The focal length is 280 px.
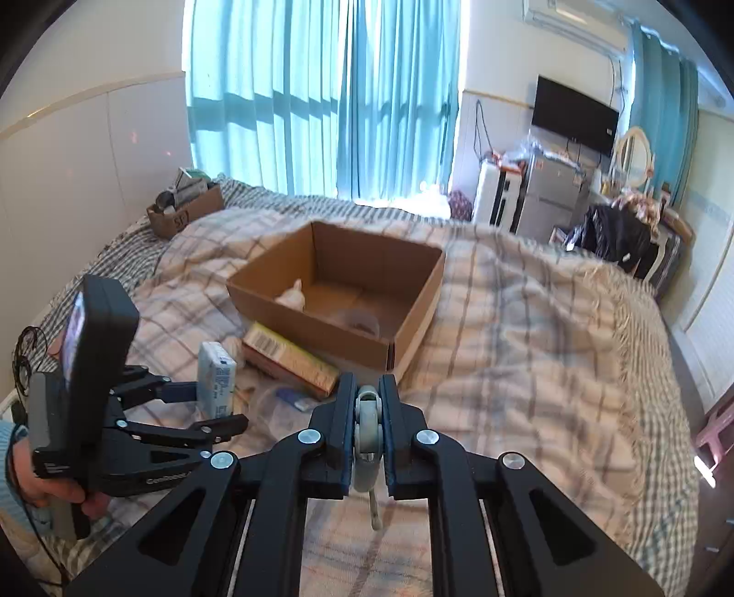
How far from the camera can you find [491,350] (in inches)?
13.63

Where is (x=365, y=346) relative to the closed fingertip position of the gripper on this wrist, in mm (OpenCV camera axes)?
(-2, -3, 127)

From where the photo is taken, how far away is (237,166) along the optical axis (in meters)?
1.13

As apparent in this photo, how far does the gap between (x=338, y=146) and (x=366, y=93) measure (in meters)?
0.53

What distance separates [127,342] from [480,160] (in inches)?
92.62

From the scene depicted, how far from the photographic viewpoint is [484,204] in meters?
1.73

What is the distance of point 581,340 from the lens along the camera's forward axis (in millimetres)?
280

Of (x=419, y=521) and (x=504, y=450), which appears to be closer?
(x=419, y=521)

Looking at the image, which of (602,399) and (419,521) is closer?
(419,521)

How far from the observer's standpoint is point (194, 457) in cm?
13.0

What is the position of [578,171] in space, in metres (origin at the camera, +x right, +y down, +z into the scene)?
(1.436, -0.930, 1.350)

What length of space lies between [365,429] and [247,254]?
470mm

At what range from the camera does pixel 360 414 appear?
0.10m

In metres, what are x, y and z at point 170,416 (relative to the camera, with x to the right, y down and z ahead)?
(-0.205, 0.113, 0.230)

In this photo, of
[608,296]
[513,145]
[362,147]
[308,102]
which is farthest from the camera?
[362,147]

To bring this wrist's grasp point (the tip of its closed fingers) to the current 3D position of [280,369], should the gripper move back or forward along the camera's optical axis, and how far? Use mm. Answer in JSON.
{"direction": "forward", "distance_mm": 148}

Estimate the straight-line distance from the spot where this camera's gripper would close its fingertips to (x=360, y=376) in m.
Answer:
0.17

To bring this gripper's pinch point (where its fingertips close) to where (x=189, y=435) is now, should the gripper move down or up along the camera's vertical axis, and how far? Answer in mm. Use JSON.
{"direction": "down", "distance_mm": 46}

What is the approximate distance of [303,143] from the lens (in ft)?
5.17

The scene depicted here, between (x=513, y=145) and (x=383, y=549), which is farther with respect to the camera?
(x=513, y=145)

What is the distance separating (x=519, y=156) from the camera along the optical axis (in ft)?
5.15

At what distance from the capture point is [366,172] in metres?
2.30

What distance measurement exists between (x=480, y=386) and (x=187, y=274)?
1.534ft

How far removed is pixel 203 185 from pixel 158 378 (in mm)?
690

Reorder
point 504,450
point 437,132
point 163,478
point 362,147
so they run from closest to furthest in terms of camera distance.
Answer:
1. point 163,478
2. point 504,450
3. point 437,132
4. point 362,147

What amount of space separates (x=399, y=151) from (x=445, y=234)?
1939 millimetres

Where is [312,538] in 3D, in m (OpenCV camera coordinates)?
(-0.036, 0.153, 0.140)
